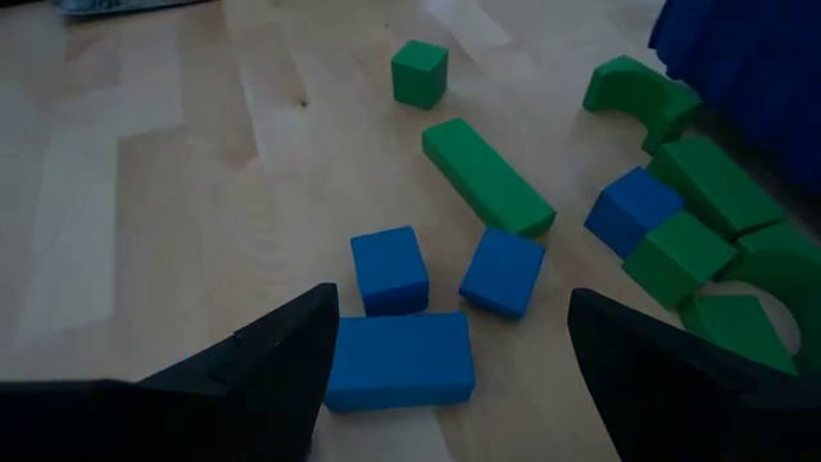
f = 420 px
1. The small green block near (680, 256) — depth?
A: 7 inches B: 10 inches
A
2. Distance of the blue rectangular block near (403, 359) from the lens?
A: 4 inches B: 6 inches
B
3. how wide is the small green block near (680, 256), more than 4 inches?
A: Yes B: No
B
